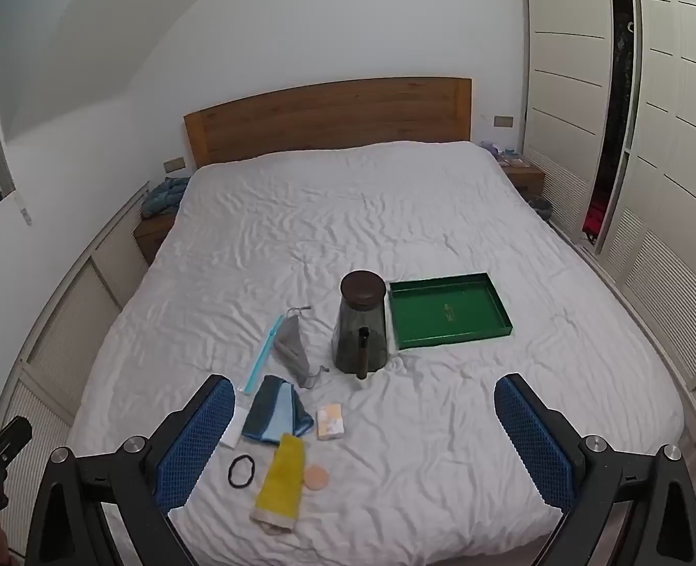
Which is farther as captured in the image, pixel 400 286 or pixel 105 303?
pixel 105 303

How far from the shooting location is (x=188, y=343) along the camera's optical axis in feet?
3.06

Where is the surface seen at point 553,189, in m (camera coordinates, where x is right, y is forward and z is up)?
(1.551, 2.002, 0.709)

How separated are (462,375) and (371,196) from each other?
3.185 ft

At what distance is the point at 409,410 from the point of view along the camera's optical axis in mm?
735

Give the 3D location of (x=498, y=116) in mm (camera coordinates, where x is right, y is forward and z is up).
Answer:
(1108, 1968, 1239)

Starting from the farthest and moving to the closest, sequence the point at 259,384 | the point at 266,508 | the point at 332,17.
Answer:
the point at 332,17
the point at 259,384
the point at 266,508

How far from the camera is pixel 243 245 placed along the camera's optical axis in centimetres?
131.5

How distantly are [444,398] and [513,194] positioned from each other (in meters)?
1.19

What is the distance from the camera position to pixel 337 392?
794 mm

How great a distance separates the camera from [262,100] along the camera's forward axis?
1.72 metres

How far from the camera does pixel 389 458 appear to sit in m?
0.64

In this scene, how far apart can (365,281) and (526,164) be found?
81.85 inches

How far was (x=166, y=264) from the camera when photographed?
4.132ft

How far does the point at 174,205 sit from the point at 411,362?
1.85 meters

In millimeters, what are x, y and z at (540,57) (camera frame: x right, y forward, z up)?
(1346, 1544, 1595)

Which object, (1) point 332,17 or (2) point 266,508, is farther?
(1) point 332,17

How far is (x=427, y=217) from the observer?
135.0 centimetres

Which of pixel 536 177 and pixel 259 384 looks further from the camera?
pixel 536 177

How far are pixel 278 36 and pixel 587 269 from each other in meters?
2.02

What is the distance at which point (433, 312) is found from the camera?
0.99 metres

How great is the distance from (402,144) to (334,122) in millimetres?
482

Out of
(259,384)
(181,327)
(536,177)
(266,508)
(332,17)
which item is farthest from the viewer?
(536,177)
